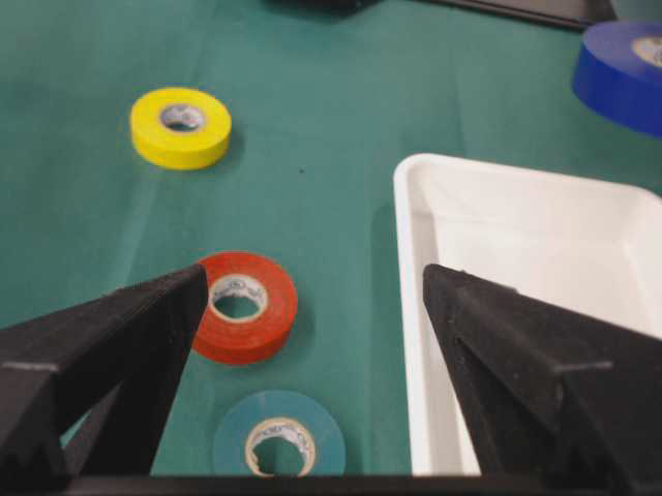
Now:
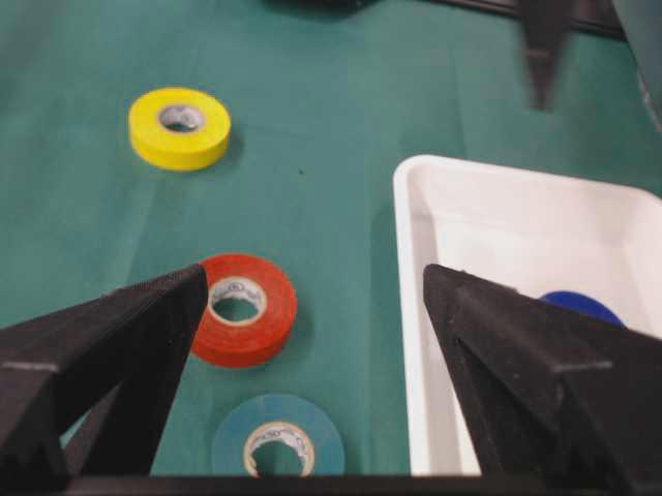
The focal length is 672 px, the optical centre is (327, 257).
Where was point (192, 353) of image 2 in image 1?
[193, 351]
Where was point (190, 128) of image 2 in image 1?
[191, 128]
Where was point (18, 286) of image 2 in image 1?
[19, 284]
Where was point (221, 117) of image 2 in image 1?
[222, 116]
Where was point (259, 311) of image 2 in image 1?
[260, 308]
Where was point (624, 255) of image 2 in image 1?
[624, 254]
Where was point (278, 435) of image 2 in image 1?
[279, 431]
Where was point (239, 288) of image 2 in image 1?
[240, 286]
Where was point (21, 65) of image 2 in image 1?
[22, 65]
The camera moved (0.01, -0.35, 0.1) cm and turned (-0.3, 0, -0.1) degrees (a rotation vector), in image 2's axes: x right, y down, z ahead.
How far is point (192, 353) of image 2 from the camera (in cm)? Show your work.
Match in image 1: (193, 351)
Lens distortion: small
Without the rotation = (193, 351) rotated by (0.3, 0, 0.1) degrees = (193, 347)
Parallax in y = 347 − 353 = -6 px, too small to triangulate
Estimated depth ≈ 38.6 cm
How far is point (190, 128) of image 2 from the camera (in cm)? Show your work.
Match in image 1: (191, 128)
Lens distortion: small
Without the rotation = (191, 128) rotated by (0.3, 0, 0.1) degrees = (191, 124)
Parallax in y = 124 − 128 = -4 px, too small to triangulate
Estimated depth ≈ 49.6 cm
